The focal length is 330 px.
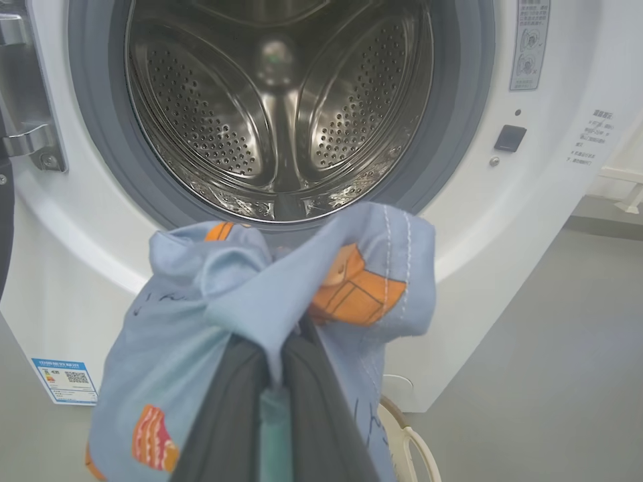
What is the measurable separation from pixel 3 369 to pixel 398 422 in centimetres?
58.0

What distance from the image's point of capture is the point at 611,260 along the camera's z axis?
1172 mm

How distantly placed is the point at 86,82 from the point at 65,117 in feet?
0.115

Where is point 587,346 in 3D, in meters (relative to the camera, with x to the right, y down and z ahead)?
(0.584, 0.233, 0.789)

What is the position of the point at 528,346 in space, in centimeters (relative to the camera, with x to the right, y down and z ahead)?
(43.5, 22.3, 75.0)

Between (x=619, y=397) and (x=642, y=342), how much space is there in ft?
0.836

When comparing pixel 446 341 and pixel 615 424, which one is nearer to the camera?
pixel 446 341

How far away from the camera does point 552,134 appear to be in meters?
0.296

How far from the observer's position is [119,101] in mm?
231

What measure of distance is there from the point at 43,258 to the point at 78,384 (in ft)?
0.676

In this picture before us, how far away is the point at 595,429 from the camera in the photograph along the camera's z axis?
0.608 m

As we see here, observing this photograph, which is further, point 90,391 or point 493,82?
point 90,391

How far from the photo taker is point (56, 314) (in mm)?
318

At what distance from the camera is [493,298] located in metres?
0.402

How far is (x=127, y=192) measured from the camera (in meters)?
0.268

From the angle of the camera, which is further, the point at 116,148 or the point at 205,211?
the point at 205,211

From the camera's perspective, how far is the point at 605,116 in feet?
0.942

